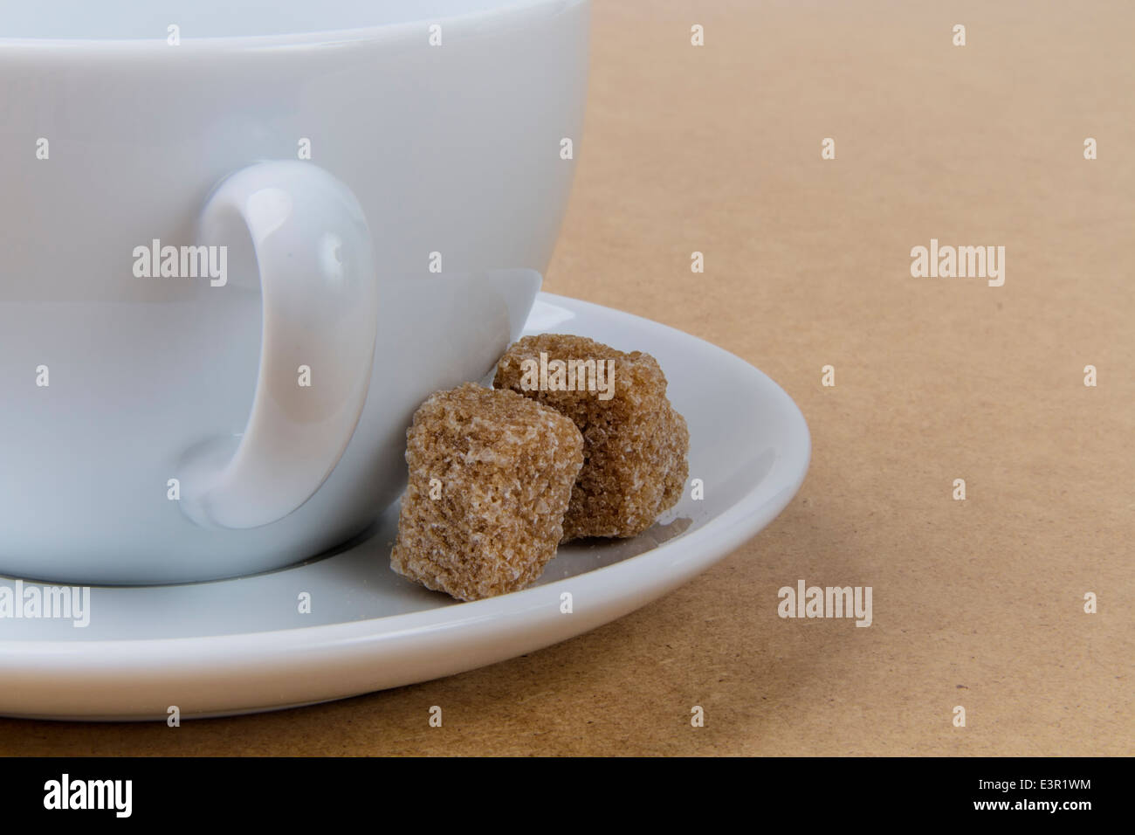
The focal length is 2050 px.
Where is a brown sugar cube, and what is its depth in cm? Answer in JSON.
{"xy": [484, 492], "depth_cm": 20.8}
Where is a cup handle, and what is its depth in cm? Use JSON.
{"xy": [293, 341], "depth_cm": 18.8}
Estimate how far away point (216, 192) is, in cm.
19.1
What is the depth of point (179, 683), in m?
0.18
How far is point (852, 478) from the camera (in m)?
0.28
